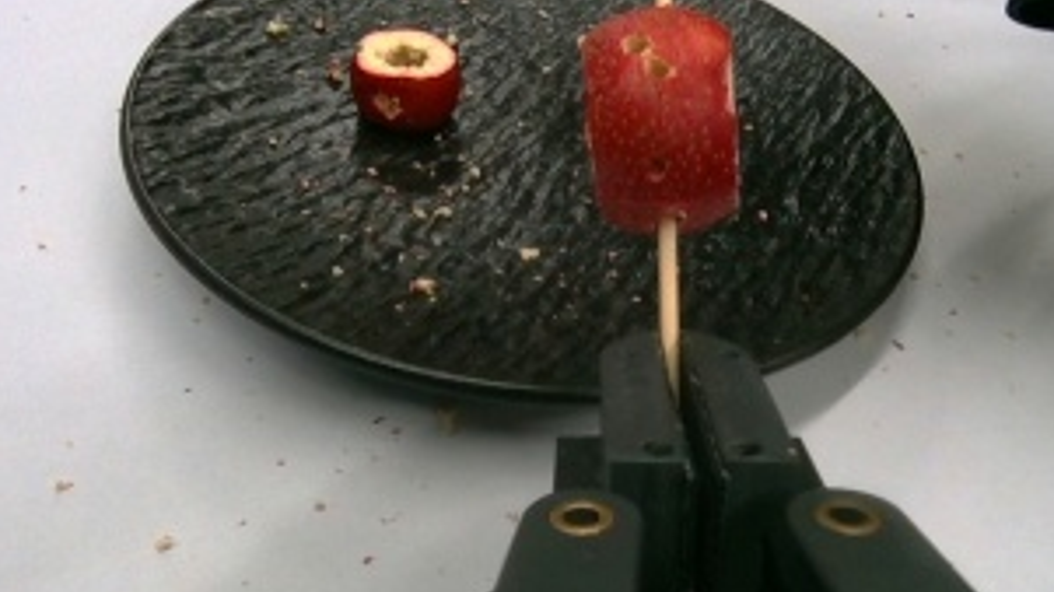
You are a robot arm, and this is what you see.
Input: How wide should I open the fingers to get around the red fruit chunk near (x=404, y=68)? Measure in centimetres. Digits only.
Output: 3
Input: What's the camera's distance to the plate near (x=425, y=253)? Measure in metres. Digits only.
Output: 0.18
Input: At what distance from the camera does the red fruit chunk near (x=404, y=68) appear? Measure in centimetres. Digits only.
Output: 20
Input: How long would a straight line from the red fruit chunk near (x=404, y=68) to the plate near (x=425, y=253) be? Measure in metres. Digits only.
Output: 0.06
